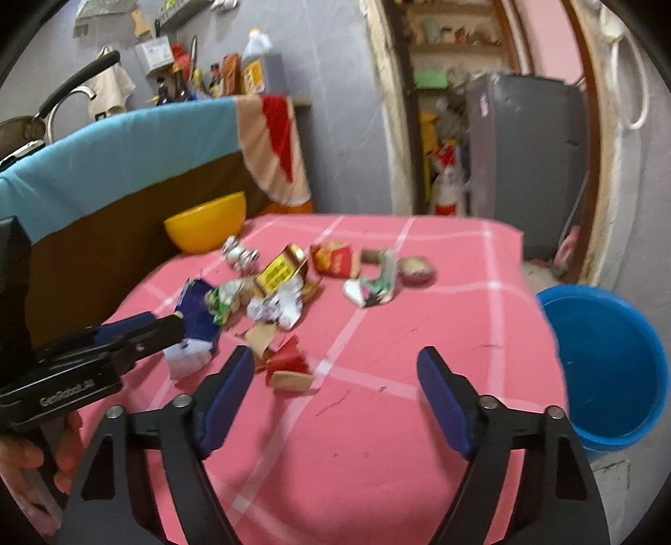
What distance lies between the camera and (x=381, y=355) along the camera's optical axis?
0.524ft

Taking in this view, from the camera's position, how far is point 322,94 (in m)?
0.60

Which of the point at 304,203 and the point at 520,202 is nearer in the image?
the point at 304,203

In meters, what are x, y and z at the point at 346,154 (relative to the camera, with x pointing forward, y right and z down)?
(0.688, 0.039, -0.365)

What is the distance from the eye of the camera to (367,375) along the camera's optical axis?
148 millimetres

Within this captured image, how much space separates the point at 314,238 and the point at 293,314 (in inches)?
6.69

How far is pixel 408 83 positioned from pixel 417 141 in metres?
0.36

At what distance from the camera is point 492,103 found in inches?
26.48

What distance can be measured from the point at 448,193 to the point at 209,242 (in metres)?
1.47

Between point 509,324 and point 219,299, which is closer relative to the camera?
point 509,324

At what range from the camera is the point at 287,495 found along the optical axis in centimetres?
9.4

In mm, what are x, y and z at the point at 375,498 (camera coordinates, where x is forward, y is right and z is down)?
(87, 20, 103)

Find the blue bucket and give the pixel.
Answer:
(604, 369)

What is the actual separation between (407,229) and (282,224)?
19.0 centimetres

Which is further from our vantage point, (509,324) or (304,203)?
(304,203)

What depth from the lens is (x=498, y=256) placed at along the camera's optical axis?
212 millimetres

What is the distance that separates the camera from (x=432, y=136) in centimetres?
130.9

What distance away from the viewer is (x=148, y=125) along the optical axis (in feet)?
0.78
